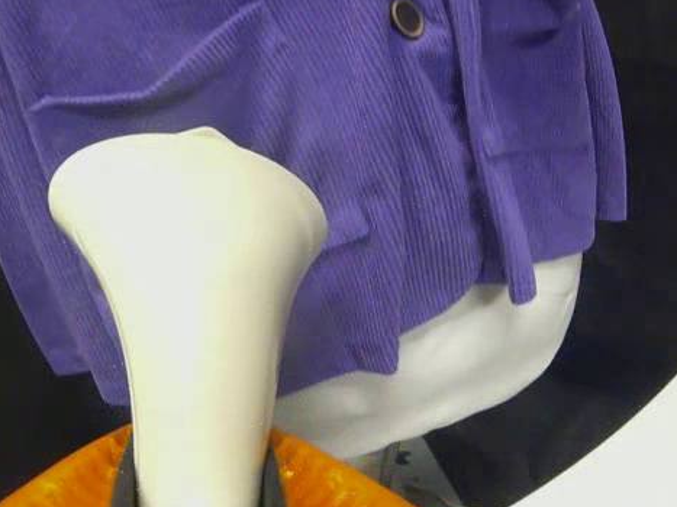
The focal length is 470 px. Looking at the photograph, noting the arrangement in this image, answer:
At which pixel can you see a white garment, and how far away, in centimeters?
(457, 368), 32.1 centimeters

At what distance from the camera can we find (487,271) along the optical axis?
0.921 ft

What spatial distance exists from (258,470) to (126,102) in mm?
180

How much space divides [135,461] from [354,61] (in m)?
0.210

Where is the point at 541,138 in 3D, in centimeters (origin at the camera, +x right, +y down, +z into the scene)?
(13.3, -7.8, 27.5)

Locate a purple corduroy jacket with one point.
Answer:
[239, 21]

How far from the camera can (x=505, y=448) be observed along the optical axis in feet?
3.379

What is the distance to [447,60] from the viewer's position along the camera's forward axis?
8.92 inches

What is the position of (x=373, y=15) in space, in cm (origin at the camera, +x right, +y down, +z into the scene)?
(2.5, -12.8, 20.3)

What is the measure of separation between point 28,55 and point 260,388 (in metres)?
0.192

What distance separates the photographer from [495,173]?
24.8 centimetres

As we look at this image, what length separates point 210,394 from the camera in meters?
0.116

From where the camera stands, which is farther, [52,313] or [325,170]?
[52,313]

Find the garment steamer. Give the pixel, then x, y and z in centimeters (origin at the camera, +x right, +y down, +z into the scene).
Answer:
(193, 296), at (-3.8, 1.3, 12.1)

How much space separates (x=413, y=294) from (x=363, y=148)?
0.107 metres

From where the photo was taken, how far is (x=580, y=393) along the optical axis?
94.5cm

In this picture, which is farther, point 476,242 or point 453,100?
point 476,242

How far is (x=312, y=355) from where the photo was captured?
0.272 m

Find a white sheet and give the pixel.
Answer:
(660, 499)

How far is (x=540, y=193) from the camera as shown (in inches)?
11.28

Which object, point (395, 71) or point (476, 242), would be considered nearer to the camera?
point (395, 71)
